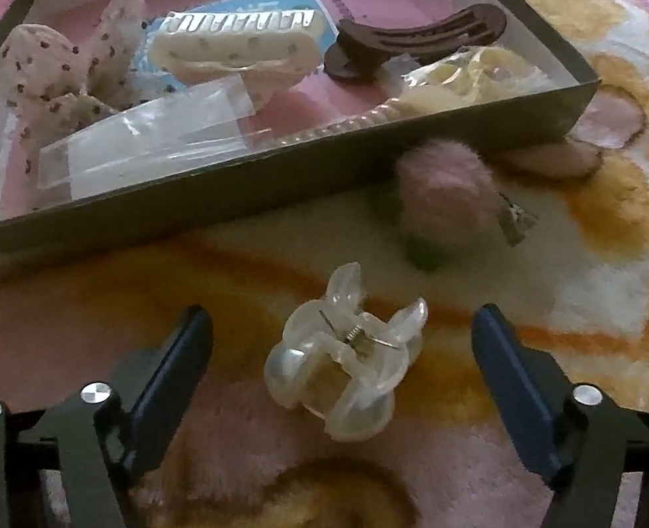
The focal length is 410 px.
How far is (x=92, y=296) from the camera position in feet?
0.439

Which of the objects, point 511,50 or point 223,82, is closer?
point 223,82

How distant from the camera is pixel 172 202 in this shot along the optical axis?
0.124 meters

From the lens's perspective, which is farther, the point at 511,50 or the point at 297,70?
the point at 511,50

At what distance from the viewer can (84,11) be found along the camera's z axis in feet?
0.695

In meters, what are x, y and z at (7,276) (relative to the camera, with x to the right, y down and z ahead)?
(-0.131, 0.010, 0.131)

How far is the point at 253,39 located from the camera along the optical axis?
0.467 feet

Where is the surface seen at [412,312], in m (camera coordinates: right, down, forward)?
(0.024, 0.014, 0.110)

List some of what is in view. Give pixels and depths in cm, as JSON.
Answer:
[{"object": "shallow grey box", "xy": [268, 178], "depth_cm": 13.0}, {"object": "brown hair clip", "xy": [417, 42], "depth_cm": 18.0}, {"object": "pink fluffy hair clip", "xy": [442, 191], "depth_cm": 12.1}, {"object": "dotted fabric bow", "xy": [66, 71], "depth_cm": 14.3}]

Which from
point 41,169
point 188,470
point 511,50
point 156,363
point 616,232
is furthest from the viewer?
point 511,50

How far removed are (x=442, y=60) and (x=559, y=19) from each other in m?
0.167

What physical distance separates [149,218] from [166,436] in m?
0.076

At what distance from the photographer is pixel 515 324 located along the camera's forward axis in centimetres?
13.3

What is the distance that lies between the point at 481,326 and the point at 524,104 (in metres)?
0.092

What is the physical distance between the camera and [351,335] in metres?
0.104

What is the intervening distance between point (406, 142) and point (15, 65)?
0.581ft

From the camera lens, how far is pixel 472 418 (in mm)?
116

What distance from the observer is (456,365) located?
0.126 m
